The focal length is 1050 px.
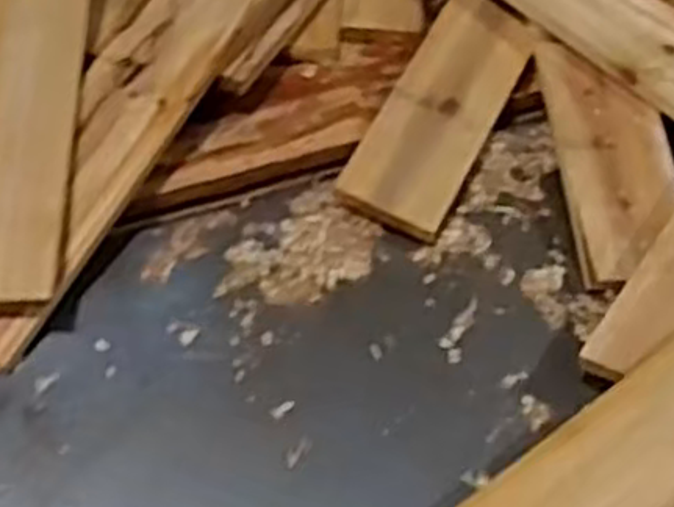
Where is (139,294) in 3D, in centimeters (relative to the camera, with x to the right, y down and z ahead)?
(-13.8, 2.9, 72.7)

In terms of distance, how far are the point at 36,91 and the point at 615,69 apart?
421 millimetres

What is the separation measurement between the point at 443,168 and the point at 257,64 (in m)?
0.16

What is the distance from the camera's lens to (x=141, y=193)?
75.4cm

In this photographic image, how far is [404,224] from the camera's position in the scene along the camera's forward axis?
75.3 centimetres

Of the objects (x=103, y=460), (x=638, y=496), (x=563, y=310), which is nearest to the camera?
(x=638, y=496)

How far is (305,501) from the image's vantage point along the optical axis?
64.6 centimetres

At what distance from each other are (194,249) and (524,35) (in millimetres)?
306

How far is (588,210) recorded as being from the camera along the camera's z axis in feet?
2.46

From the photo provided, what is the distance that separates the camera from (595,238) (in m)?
0.73

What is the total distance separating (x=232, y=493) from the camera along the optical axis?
0.65 m

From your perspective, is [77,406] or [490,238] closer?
[77,406]

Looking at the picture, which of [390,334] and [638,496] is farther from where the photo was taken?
[390,334]

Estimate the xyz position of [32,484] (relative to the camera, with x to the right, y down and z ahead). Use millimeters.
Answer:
(-190, 144, 639)

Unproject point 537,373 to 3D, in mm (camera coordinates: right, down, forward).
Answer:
(131, 79, 697)

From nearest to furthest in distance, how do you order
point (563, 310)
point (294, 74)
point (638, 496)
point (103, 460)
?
point (638, 496)
point (103, 460)
point (563, 310)
point (294, 74)

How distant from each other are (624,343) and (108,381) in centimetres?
33.0

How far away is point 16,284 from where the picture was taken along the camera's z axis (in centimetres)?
67.3

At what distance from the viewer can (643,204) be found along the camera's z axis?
0.75 metres

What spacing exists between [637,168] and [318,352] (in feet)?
0.87

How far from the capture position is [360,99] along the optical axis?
32.16 inches

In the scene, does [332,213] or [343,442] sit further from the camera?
[332,213]

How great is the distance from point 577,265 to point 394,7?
26.8cm
